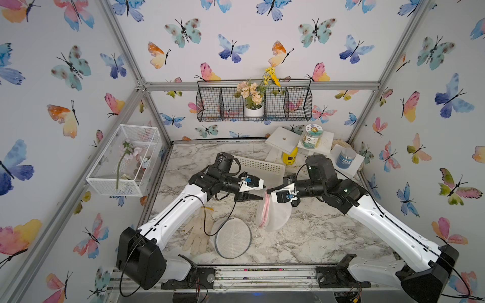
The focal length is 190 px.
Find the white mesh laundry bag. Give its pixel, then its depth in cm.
(233, 237), 80.8 cm
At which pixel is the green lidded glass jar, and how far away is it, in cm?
(311, 139), 84.5 cm
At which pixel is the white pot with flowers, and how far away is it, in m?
(251, 93), 0.825 m
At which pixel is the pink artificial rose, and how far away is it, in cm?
(128, 151), 76.0 cm
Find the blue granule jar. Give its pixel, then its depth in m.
(345, 158), 0.853 m
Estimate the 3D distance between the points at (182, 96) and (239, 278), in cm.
91.9
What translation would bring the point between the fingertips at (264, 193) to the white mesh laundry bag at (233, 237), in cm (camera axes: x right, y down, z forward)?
-12.3, 20.8, 10.4
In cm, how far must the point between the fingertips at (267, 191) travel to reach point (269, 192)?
1.7
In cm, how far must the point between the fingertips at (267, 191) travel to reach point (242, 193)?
9.1
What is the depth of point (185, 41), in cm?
82.8
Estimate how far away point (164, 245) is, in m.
0.440
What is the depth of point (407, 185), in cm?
81.3
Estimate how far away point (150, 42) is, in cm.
82.4
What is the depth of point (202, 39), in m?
0.824
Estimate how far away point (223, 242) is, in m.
0.784
